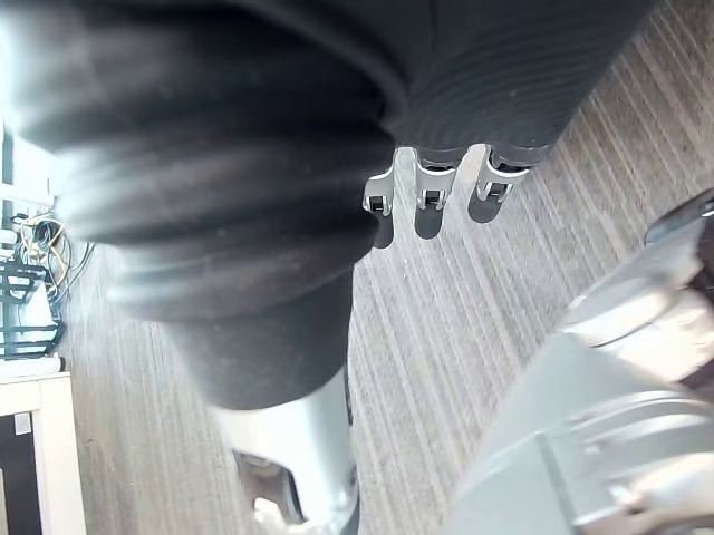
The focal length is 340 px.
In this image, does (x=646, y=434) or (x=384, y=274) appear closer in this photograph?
(x=646, y=434)

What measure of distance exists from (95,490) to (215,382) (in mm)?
1550

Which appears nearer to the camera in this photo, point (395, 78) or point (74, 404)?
point (395, 78)

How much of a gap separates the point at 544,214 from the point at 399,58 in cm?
56.0

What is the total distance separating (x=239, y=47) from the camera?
0.048m

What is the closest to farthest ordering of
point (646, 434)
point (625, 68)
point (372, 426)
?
point (646, 434) < point (625, 68) < point (372, 426)

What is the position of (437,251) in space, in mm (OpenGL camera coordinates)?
(162, 53, -616)

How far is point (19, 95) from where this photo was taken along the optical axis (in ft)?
0.161

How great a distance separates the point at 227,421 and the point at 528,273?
57.0cm

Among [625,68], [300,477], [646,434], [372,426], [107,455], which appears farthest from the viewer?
[107,455]

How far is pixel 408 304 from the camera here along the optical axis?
2.101 ft

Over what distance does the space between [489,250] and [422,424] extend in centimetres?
33.9

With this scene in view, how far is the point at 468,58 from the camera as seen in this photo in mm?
83

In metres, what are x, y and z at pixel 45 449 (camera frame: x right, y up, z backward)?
(-1.070, -0.597, -1.170)

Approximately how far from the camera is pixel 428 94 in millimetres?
93

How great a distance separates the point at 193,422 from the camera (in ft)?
2.997

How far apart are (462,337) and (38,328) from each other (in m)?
1.577

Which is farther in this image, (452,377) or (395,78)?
(452,377)

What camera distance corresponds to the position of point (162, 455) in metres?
0.975

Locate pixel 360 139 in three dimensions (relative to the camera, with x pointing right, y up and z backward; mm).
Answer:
(2, 28, -66)

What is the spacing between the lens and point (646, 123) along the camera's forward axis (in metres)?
0.479

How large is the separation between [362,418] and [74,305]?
1169 millimetres

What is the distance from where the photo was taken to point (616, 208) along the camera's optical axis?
1.625 ft
